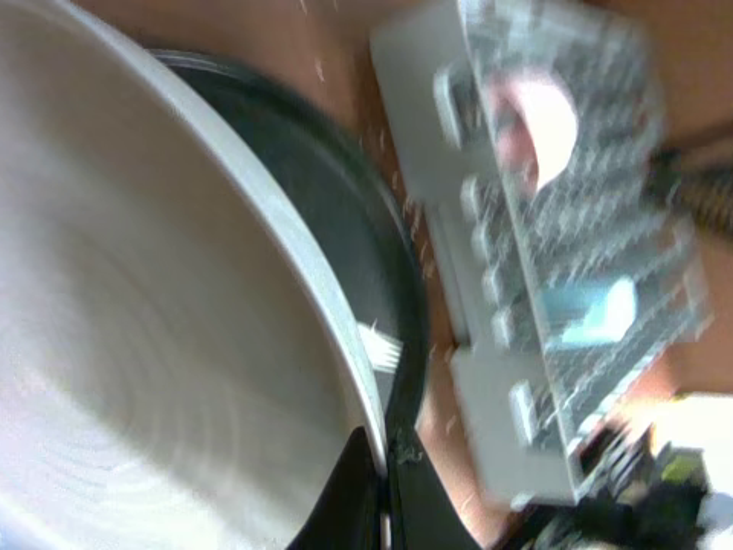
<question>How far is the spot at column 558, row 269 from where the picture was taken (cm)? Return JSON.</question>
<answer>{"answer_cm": 55}</answer>
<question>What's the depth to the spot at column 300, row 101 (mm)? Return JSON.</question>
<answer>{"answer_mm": 384}</answer>
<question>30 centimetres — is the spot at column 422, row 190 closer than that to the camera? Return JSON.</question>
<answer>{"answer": false}</answer>
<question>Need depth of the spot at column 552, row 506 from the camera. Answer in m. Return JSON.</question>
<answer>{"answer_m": 0.54}</answer>
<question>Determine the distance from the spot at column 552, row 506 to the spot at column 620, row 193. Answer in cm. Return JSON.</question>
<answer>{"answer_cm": 41}</answer>
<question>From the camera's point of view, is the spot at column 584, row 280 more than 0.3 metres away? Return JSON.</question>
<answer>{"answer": true}</answer>
